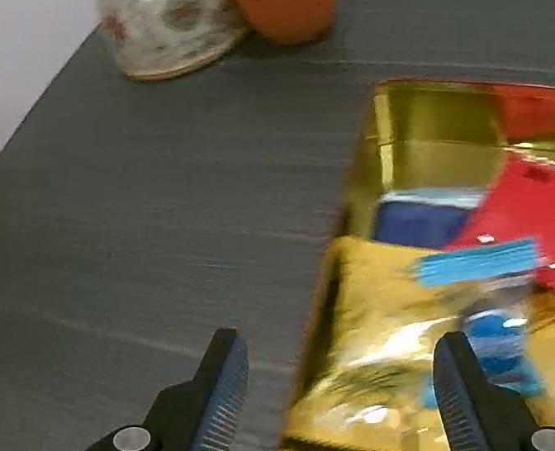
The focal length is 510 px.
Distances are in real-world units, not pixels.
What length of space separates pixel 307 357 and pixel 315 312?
0.72 inches

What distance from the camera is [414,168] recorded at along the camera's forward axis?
0.927 ft

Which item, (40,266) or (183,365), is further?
(40,266)

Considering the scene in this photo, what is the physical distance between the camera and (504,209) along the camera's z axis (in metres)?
0.221

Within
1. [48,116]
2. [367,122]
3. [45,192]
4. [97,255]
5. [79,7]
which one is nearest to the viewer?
[367,122]

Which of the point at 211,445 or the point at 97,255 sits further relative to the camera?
the point at 97,255

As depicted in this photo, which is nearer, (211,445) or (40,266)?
(211,445)

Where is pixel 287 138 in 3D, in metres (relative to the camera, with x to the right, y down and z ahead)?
(0.006, -0.056, 0.327)

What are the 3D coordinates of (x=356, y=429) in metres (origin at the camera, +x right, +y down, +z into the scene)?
(0.027, 0.075, 0.175)

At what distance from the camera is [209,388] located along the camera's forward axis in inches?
3.67

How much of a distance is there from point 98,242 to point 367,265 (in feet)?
0.585

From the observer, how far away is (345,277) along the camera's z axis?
21.7cm

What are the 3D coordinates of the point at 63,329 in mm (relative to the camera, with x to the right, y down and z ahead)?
(-127, 61, 277)

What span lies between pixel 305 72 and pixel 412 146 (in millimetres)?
115

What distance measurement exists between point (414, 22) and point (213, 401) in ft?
1.205

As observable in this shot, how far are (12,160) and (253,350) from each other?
0.936 feet

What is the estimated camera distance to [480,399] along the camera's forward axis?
0.084 meters

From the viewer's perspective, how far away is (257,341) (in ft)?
0.808

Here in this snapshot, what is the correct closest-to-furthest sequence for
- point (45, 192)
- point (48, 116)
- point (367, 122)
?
1. point (367, 122)
2. point (45, 192)
3. point (48, 116)

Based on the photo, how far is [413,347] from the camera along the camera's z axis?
0.593 feet

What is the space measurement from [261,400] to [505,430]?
165mm

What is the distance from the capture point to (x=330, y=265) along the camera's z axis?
0.681ft

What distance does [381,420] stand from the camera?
0.174 meters
